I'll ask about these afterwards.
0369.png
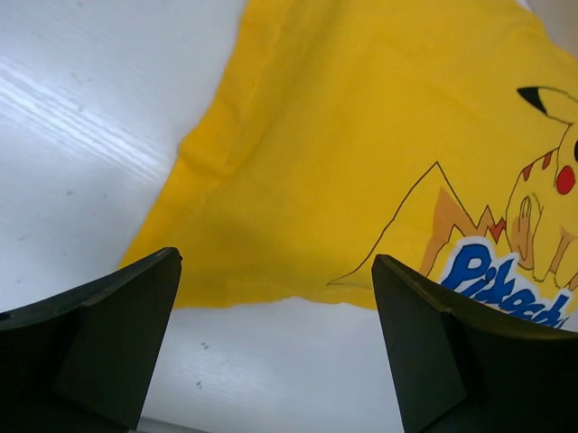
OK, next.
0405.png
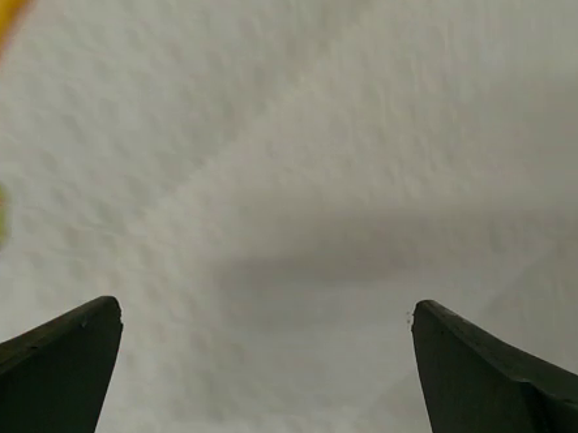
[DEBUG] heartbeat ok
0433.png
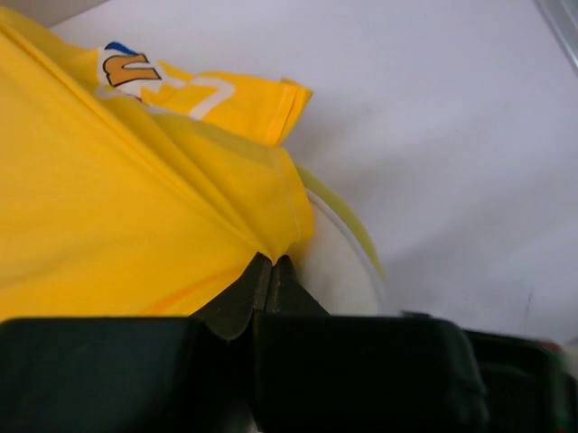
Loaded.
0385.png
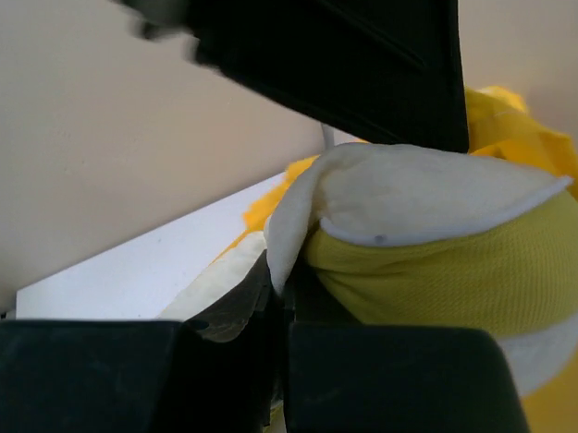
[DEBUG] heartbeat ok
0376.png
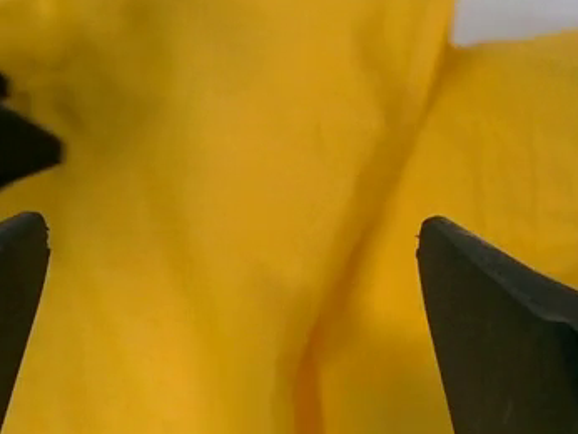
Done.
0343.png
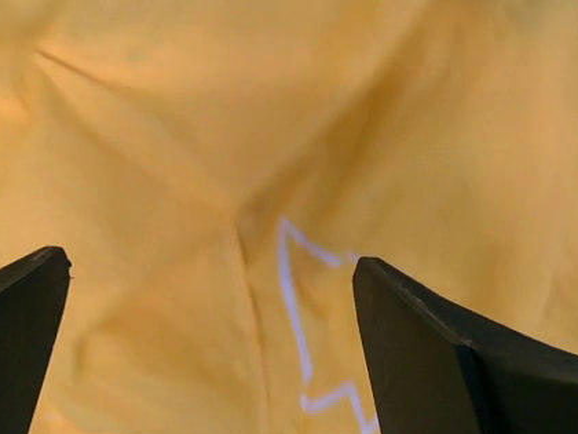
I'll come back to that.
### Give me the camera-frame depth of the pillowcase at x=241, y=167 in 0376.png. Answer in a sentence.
The pillowcase at x=241, y=167 in 0376.png sits 0.273 metres from the camera.

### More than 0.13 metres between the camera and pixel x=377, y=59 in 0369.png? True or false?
true

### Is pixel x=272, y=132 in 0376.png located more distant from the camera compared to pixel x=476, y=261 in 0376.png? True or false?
true

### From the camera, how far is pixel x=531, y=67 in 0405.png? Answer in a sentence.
From where the picture was taken, pixel x=531, y=67 in 0405.png is about 0.198 metres away.

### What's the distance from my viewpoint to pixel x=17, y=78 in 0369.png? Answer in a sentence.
Along the camera's viewing axis, pixel x=17, y=78 in 0369.png is 0.259 metres out.

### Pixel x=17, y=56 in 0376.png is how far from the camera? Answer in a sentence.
Looking through the camera, pixel x=17, y=56 in 0376.png is about 0.338 metres away.

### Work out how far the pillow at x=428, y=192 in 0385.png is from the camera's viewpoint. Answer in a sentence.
Seen from the camera, the pillow at x=428, y=192 in 0385.png lies at a depth of 0.101 metres.

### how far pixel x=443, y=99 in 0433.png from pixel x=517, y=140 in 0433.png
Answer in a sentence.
The Euclidean distance from pixel x=443, y=99 in 0433.png to pixel x=517, y=140 in 0433.png measures 0.116 metres.

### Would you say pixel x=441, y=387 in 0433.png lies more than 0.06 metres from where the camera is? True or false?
false

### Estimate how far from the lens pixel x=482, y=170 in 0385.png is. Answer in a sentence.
Along the camera's viewing axis, pixel x=482, y=170 in 0385.png is 0.105 metres out.

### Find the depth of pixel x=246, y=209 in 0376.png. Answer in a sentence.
From the lens, pixel x=246, y=209 in 0376.png is about 0.270 metres away.

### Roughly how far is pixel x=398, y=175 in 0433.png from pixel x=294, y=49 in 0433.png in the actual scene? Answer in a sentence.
Pixel x=398, y=175 in 0433.png and pixel x=294, y=49 in 0433.png are 0.215 metres apart.

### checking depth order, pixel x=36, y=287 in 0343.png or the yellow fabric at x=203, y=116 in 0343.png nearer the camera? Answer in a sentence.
Of the yellow fabric at x=203, y=116 in 0343.png and pixel x=36, y=287 in 0343.png, the one nearer the lens is pixel x=36, y=287 in 0343.png.

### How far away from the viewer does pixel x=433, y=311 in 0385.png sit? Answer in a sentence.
The z-distance from the camera to pixel x=433, y=311 in 0385.png is 0.100 metres.

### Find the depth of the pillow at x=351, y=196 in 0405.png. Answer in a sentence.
Along the camera's viewing axis, the pillow at x=351, y=196 in 0405.png is 0.199 metres out.

